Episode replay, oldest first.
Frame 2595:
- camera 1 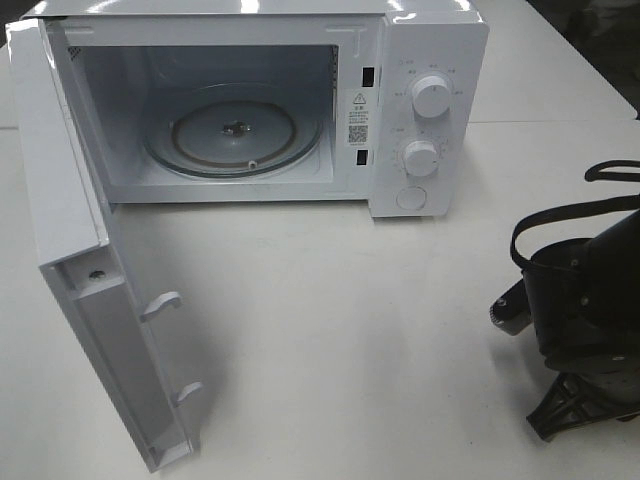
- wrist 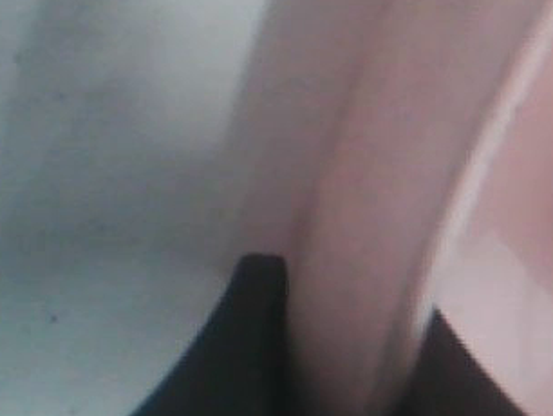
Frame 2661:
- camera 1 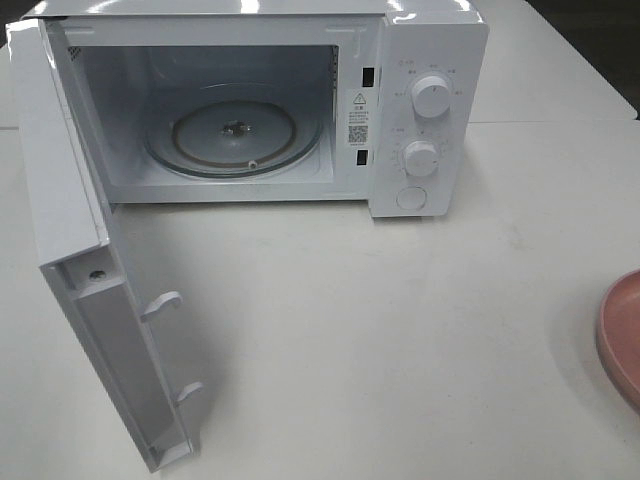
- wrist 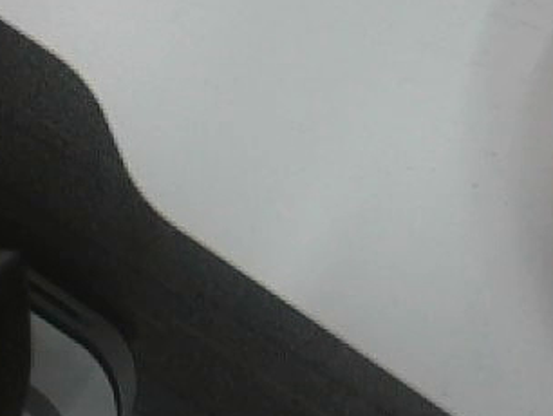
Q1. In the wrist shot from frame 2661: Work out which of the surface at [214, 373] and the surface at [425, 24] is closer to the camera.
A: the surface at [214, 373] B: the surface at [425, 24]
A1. B

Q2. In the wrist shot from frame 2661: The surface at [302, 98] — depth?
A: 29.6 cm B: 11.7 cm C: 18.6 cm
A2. A

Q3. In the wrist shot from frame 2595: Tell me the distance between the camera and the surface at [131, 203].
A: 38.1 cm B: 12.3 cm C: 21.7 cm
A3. B

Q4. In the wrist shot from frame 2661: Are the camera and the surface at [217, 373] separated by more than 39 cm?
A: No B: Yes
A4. B

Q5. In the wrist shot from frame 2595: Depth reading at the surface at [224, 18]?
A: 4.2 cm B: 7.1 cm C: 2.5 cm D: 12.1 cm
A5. D

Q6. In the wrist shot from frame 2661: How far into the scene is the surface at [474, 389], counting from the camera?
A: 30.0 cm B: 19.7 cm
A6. A

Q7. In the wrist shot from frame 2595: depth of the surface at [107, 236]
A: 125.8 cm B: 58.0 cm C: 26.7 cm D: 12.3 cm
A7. D

